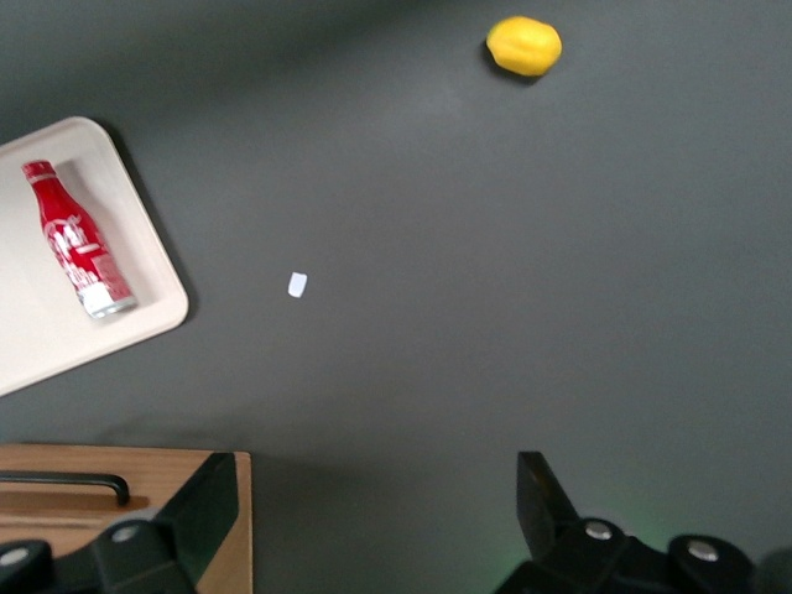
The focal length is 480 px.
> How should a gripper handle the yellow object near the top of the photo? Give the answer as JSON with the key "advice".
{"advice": "Grip it gently around its middle, since its rounded shape could roll away."}
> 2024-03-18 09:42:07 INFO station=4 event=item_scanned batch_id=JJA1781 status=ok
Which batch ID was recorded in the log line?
JJA1781
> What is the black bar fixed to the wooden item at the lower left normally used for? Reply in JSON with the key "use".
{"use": "gripping to pull or lift"}
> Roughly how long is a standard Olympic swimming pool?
50 metres
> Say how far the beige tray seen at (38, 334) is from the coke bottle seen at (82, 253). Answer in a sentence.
The distance is about 0.15 m.
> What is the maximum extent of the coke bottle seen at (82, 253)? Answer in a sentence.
My estimate is 0.19 m.
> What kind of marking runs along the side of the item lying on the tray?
White lettering
